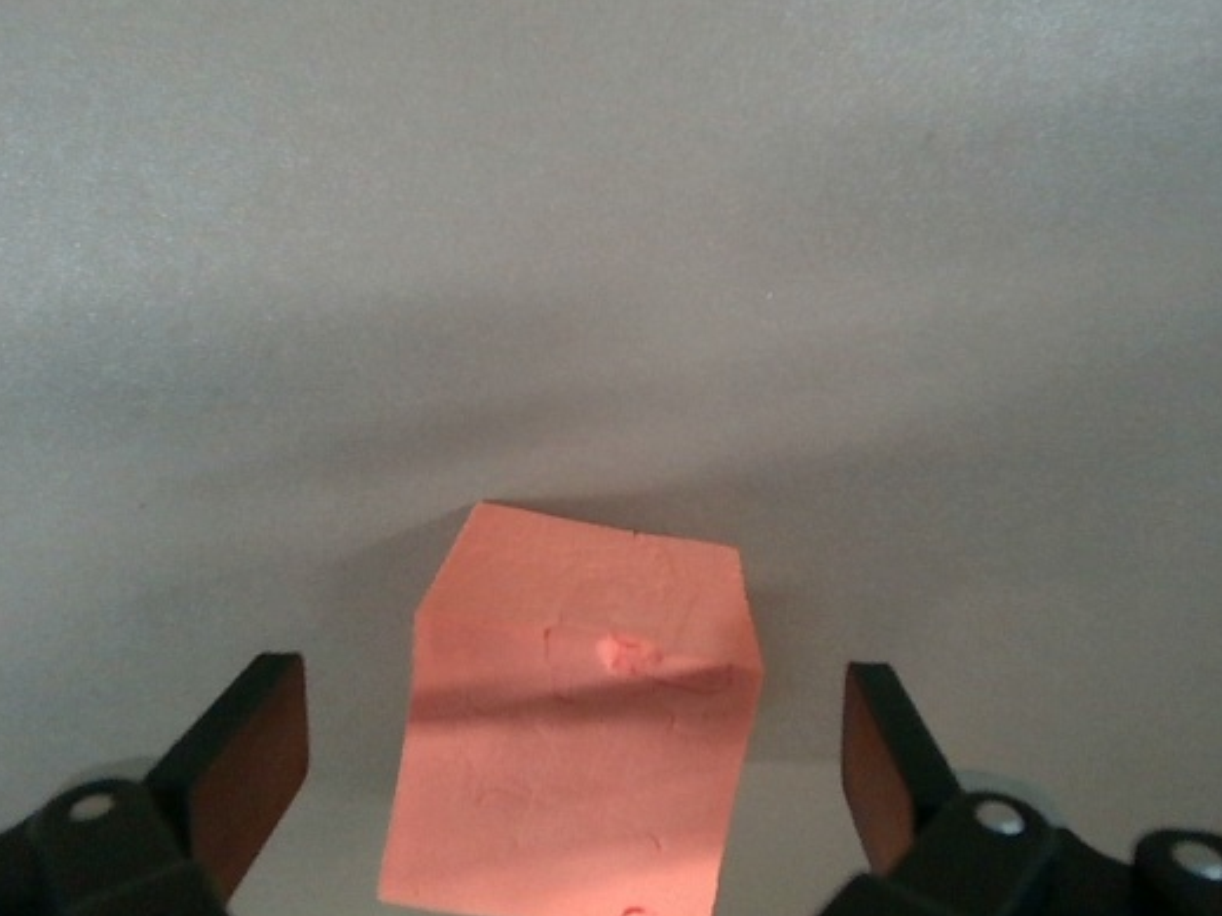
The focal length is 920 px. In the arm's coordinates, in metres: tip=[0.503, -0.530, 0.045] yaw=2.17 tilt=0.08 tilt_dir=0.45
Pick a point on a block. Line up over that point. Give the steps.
Block: pixel (575, 724)
Spot straight below the gripper: (576, 713)
Gap right in the picture: about 0.001 m
Gap up in the picture: about 0.001 m
Picture right, in the arm's axes = (cos(yaw), sin(yaw)) = (cos(2.17), sin(2.17)) = (-0.564, 0.826)
Picture up, in the arm's axes = (-sin(yaw), cos(yaw)) = (-0.826, -0.564)
Move = gap right * picture right + gap up * picture up = 0.001 * (-0.564, 0.826) + 0.001 * (-0.826, -0.564) = (-0.001, 0.000) m
Target = tip + move = (0.503, -0.530) + (-0.001, 0.000) = (0.502, -0.530) m
Distance to move = sqrt((-0.001)^2 + 0.000^2) = 0.001 m
Lined up before the move (within 0.02 m)? 0.001 < 0.02, so yes
